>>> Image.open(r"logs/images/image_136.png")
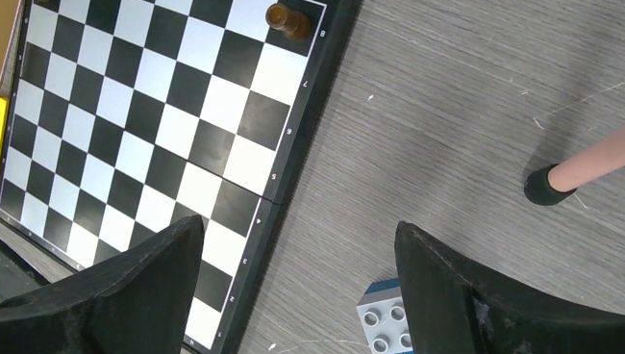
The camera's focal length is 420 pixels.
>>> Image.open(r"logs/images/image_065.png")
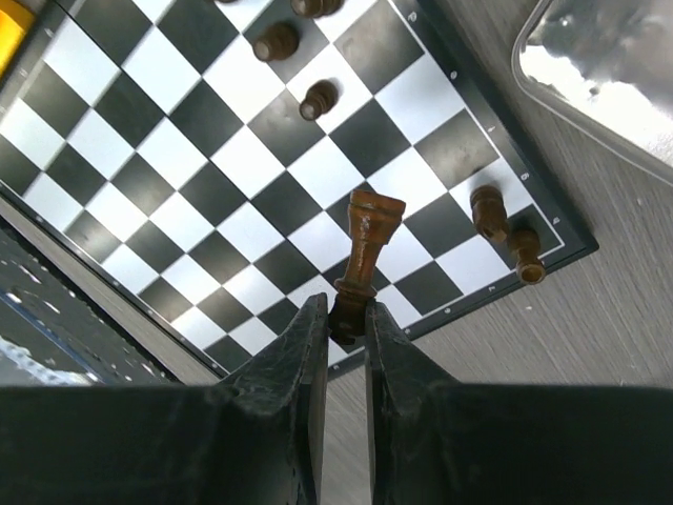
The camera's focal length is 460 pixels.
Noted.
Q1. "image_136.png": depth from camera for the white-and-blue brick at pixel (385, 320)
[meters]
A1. roughly 0.235 m

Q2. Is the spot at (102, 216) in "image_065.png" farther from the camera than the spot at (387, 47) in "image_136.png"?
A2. yes

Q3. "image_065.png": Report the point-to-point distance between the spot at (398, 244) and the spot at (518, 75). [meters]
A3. roughly 0.109 m

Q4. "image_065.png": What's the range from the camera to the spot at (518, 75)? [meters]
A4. roughly 0.216 m

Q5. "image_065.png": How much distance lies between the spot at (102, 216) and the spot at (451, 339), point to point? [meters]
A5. roughly 0.248 m

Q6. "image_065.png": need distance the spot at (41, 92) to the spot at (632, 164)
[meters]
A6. roughly 0.325 m

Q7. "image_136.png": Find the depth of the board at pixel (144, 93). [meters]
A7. roughly 0.309 m

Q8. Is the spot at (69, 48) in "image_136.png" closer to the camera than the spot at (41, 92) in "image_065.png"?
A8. no

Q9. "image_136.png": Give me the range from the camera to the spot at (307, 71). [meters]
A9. roughly 0.262 m

